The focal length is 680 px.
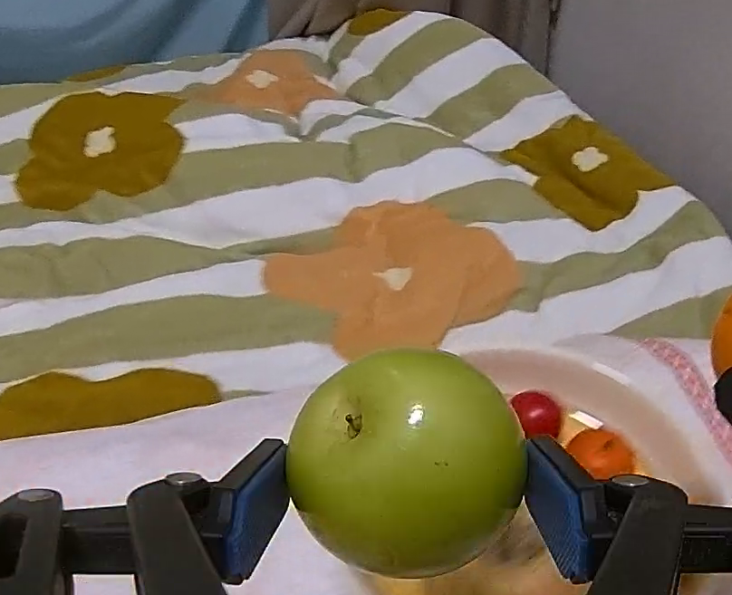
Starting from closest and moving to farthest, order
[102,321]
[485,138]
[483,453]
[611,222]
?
[483,453] → [102,321] → [611,222] → [485,138]

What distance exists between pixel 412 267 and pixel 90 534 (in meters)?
0.668

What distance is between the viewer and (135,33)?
4.363 feet

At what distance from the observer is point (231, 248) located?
77.5 cm

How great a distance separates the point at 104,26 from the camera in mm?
1293

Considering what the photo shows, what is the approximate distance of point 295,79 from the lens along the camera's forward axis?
111.2 cm

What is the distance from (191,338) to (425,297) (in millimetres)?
248

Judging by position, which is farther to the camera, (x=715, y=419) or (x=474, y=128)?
(x=474, y=128)

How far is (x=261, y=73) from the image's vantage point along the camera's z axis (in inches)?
43.12

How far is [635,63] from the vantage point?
117.7 centimetres

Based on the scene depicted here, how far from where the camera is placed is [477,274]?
2.437 ft

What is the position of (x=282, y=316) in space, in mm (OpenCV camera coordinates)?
(-86, 19, 691)

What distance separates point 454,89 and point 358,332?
543 mm

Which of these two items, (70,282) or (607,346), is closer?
(607,346)

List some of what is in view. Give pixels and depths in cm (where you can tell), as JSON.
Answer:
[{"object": "white plate", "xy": [638, 395], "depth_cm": 35.1}, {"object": "glossy green apple", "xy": [408, 464], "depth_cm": 12.3}, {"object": "small red fruit", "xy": [537, 412]}, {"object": "bedcover", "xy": [148, 233], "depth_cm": 78.3}]

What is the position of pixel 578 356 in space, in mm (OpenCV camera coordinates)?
(120, 34, 370)

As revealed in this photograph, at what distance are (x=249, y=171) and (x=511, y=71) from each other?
1.615ft

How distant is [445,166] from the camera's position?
859 millimetres
